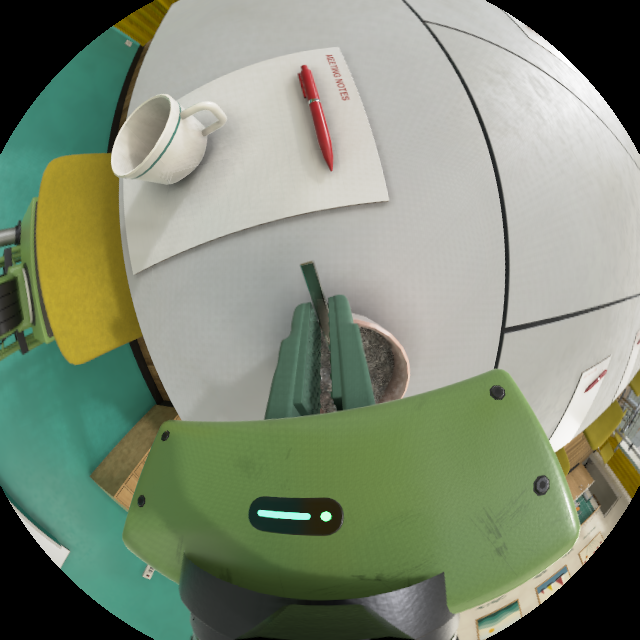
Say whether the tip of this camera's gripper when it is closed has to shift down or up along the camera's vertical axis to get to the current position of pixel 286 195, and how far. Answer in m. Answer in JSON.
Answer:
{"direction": "up", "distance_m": 0.093}

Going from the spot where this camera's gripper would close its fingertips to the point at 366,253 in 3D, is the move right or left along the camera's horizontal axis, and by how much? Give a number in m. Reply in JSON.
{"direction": "right", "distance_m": 0.037}

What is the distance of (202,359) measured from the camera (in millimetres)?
226

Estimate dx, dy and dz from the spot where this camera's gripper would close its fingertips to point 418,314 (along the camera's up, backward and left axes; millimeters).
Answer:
(-8, -44, -90)

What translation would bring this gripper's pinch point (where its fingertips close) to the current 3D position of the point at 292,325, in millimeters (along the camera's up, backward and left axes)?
(-16, 35, 17)

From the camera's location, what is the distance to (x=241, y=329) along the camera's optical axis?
0.209 meters

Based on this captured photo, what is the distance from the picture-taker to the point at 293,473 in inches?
1.44

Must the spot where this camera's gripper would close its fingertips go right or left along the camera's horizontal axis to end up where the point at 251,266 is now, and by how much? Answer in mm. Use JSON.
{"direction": "left", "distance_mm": 66}

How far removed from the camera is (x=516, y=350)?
7.53 inches

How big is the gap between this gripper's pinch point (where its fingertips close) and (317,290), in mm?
27

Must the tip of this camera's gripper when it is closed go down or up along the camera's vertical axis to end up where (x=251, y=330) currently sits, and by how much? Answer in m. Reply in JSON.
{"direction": "down", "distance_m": 0.023}

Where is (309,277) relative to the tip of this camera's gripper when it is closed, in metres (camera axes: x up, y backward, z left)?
(0.010, 0.031, 0.008)

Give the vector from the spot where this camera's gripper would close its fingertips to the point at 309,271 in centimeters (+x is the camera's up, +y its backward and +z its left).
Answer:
(1.3, 3.3, 0.8)

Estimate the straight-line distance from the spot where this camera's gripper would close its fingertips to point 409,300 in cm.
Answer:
8.9

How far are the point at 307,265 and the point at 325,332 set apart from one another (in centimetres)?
4.5

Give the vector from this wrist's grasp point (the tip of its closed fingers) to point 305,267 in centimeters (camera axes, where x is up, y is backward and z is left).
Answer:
(1.5, 3.4, 1.0)

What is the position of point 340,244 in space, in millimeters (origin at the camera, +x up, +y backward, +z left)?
(64, -177, -17)

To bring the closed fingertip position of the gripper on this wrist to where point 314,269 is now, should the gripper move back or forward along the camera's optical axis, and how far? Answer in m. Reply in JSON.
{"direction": "back", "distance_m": 0.034}
